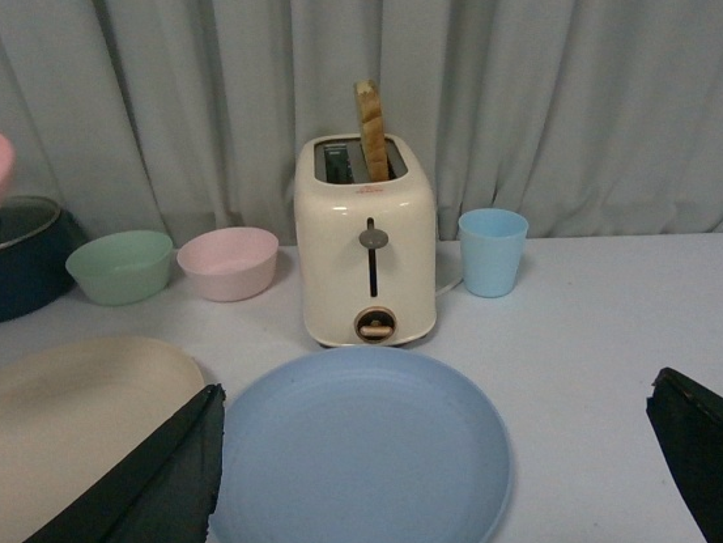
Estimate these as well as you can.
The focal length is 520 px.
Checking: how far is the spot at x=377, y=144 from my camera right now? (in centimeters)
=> ~48.9 cm
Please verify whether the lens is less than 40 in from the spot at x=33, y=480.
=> yes
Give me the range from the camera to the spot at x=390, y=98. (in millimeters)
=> ~577 mm
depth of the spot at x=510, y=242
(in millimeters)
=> ~547 mm
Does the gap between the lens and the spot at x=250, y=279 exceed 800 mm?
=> no
